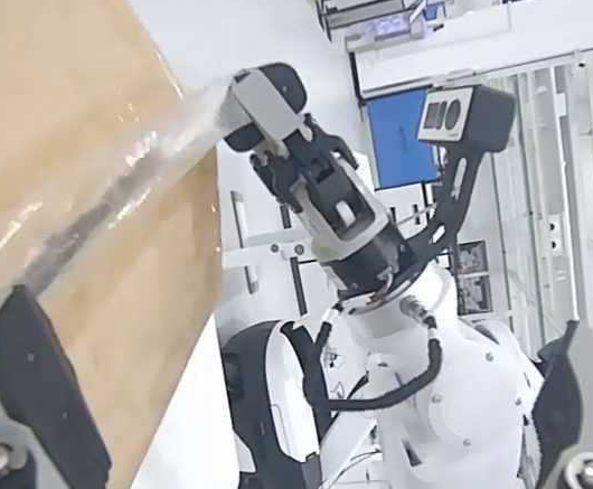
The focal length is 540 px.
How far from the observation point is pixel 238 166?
2693mm

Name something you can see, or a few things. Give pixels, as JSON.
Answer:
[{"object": "clear tape", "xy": [114, 182]}]

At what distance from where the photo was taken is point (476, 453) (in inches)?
13.77

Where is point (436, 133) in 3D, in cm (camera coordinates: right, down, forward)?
(8.8, -6.9, 34.3)

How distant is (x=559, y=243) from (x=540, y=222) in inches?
15.01

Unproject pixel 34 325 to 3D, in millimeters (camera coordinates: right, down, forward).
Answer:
(-52, 16, 104)

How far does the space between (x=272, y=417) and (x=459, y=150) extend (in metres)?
1.705

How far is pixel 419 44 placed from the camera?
254.72 inches

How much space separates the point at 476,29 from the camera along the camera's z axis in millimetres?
6230

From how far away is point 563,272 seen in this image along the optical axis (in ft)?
23.527

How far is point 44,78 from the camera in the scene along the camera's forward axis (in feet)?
0.745

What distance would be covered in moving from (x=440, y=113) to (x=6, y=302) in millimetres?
298

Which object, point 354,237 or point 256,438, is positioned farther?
point 256,438

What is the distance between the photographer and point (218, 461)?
0.668 m

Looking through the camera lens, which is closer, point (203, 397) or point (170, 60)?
point (203, 397)

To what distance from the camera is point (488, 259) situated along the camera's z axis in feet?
24.697

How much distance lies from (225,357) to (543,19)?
567.0 centimetres

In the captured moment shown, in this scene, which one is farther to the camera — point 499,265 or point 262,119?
point 499,265
